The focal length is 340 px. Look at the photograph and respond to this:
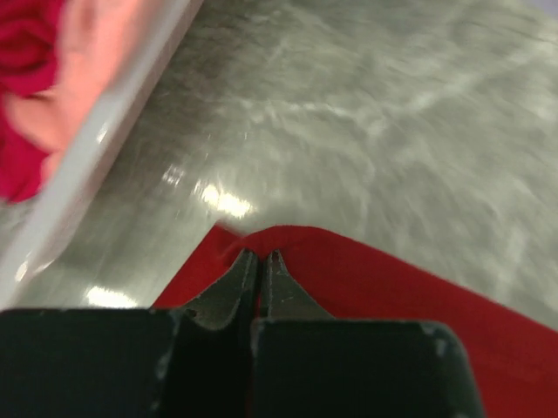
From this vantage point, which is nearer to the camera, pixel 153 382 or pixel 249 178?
pixel 153 382

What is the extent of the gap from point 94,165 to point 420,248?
0.737ft

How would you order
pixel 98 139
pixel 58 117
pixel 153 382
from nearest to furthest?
pixel 153 382
pixel 98 139
pixel 58 117

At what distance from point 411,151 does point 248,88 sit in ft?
0.437

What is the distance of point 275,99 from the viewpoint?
10.06 inches

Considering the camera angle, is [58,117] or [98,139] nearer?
[98,139]

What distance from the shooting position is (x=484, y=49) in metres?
0.270

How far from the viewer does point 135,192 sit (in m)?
0.244

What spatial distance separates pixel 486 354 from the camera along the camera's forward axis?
246 millimetres

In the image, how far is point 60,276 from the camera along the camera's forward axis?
0.780 ft

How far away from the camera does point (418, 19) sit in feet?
0.876

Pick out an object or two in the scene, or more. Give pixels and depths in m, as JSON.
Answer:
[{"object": "salmon-pink shirt", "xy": [96, 52], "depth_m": 0.134}, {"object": "basket", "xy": [99, 144], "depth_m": 0.140}, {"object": "crimson shirt", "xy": [26, 35], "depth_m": 0.198}]

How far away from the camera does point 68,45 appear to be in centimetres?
16.8

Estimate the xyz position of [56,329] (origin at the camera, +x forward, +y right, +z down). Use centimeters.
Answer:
(3.3, -2.1, 1.1)

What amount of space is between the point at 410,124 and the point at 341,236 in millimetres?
103

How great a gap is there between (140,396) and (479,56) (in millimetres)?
328

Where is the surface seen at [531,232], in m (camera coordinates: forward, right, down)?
(0.267, 0.201, 0.017)

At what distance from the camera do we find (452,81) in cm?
26.7
